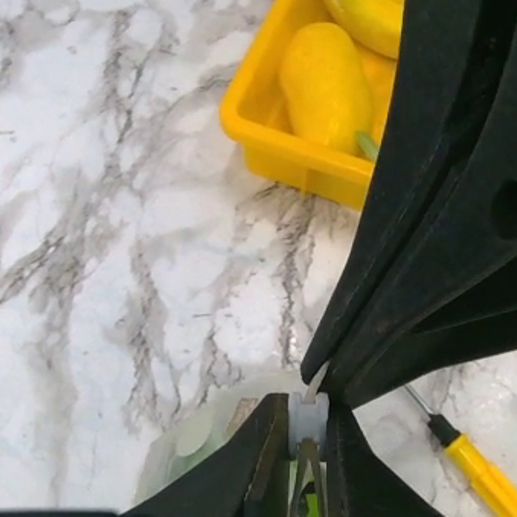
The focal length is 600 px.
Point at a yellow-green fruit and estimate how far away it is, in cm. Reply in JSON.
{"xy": [321, 70], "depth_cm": 40.2}
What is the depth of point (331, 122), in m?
0.392
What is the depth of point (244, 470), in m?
0.097
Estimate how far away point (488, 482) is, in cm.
36.0
